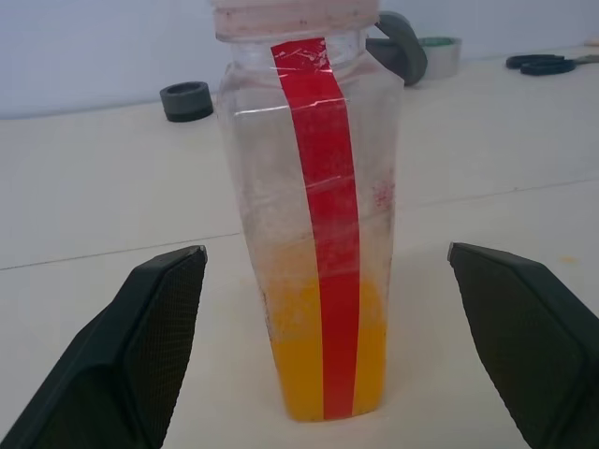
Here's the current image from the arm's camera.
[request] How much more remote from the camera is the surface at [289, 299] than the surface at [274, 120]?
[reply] Approx. 2.7 cm.
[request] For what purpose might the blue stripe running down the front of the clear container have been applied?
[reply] The stripe running down the container is red, not blue.
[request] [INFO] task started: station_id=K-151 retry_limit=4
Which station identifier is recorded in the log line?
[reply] The recorded station identifier is K-151.
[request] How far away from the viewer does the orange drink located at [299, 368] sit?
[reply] Approx. 13.1 cm.
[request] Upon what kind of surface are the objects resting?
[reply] A white, flat tabletop
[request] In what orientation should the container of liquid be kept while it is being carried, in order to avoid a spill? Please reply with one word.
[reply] Upright
